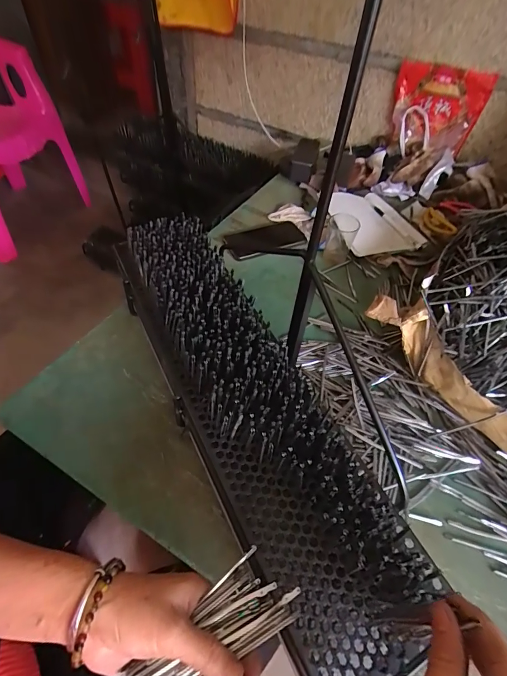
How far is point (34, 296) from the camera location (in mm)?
1432

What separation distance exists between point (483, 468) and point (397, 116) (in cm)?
88.7

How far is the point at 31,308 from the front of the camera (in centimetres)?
138.3

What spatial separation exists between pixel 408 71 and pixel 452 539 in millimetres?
985

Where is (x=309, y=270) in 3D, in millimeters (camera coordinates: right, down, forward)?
(54, -66, 352)

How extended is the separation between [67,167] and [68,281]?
0.655 m

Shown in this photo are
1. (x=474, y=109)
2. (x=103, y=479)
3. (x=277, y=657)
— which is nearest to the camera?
(x=103, y=479)

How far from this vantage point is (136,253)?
52.4cm

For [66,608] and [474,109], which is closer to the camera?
[66,608]

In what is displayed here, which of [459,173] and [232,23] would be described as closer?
[459,173]

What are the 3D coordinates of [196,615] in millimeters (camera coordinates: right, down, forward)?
(-43, 209, 272)

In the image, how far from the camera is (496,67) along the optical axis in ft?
2.625

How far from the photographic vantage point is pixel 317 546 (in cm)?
32.3

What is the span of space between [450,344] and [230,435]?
1.098ft

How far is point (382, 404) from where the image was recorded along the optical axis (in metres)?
0.514

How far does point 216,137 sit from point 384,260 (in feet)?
2.737

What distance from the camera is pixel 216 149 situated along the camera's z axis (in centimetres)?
118.9

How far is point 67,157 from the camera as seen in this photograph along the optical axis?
1687mm

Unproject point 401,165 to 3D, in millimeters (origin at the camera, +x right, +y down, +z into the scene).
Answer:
(380, -441, 924)

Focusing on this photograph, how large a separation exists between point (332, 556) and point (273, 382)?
0.167 m

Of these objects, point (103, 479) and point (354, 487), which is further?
point (103, 479)

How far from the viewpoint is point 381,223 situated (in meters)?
0.753

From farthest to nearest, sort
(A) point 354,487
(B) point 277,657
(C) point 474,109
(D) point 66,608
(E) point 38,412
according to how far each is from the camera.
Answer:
(C) point 474,109 > (B) point 277,657 > (E) point 38,412 > (A) point 354,487 > (D) point 66,608
